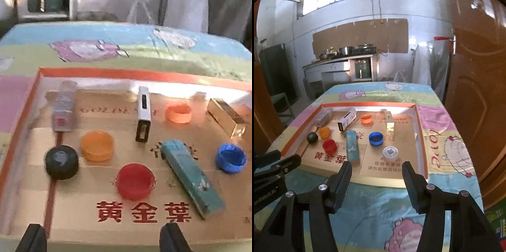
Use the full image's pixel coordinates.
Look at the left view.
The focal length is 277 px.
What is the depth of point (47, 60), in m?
0.407
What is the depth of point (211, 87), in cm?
32.7
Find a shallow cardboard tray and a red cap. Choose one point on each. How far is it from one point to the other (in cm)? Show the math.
Shallow cardboard tray: pixel (12, 155), depth ≈ 22.4 cm
Red cap: pixel (136, 180), depth ≈ 22.6 cm
Difference across the image ≈ 10.6 cm
Depth difference = 22.6 − 22.4 = 0.2 cm
Straight-line distance = √(difference across the image² + depth difference²) = √(10.6² + 0.2²) = 10.6 cm
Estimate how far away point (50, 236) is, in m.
0.195
